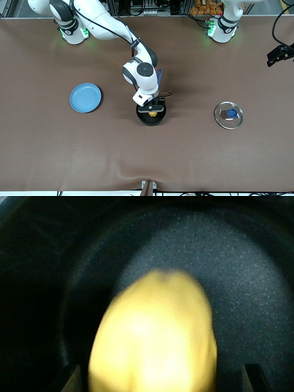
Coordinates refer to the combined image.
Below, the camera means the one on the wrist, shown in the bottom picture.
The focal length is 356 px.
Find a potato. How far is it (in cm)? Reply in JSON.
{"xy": [154, 367], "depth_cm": 13.9}
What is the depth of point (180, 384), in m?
0.138
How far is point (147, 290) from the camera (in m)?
0.155
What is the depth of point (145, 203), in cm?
19.2
